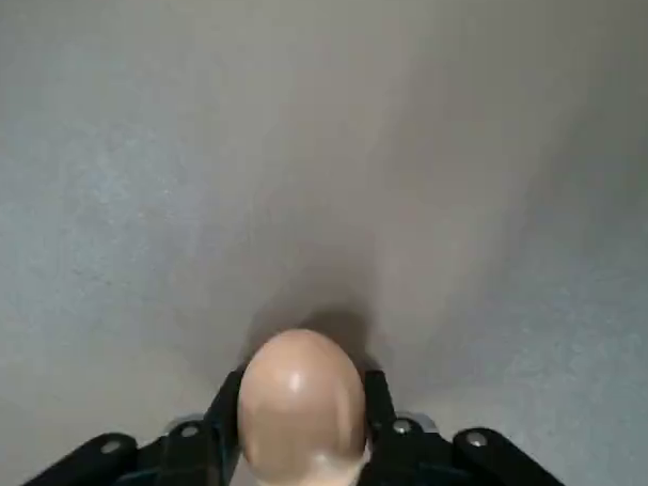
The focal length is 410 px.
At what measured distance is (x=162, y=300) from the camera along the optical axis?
0.491ft

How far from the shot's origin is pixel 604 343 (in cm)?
14.8

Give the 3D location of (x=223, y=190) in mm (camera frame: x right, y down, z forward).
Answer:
(-34, -18, 142)

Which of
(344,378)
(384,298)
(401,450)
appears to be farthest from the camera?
(384,298)

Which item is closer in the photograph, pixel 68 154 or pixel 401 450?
pixel 401 450

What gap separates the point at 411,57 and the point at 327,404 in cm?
11.1

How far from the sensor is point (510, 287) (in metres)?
0.145

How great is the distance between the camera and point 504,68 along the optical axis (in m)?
0.132

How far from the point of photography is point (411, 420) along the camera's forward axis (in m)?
0.107

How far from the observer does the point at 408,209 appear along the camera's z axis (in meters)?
0.141

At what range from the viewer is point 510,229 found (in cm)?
14.1

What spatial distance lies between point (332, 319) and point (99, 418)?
98 mm

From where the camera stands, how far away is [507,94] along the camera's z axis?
5.25 inches

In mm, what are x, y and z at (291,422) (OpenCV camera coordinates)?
(-9, 52, 119)

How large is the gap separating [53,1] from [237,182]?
8.0cm

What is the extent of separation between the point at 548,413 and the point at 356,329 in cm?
8.1

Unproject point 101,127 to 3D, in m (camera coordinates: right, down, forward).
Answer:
(-0.074, -0.039, 0.139)

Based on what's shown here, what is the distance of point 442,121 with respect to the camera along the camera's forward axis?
135 millimetres

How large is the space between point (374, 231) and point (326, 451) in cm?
7.1

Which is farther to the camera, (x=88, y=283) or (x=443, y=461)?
(x=88, y=283)

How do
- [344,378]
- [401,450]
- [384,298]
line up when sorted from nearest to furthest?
[401,450] < [344,378] < [384,298]
